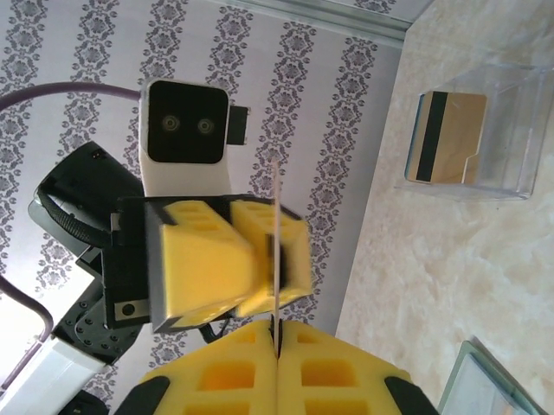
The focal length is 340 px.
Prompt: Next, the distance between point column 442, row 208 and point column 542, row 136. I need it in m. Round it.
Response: 0.14 metres

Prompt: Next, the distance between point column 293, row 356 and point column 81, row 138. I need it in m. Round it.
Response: 0.72 metres

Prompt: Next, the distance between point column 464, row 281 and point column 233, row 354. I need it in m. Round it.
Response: 0.31 metres

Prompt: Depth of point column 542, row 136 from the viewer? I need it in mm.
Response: 260 millimetres

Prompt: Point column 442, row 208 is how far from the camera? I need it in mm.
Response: 383 millimetres

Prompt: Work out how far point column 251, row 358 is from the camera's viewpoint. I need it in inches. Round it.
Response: 3 inches

